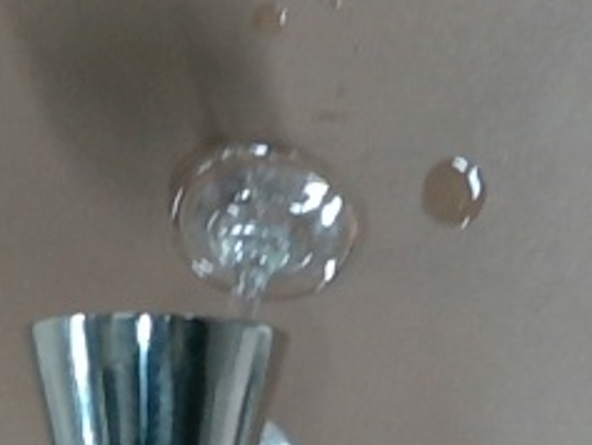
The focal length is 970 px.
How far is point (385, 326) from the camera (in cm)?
38.3
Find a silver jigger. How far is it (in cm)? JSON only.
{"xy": [151, 396], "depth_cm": 13.4}
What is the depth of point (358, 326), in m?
0.385
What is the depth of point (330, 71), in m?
0.308
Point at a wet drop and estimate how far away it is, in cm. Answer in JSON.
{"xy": [450, 193], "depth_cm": 33.3}
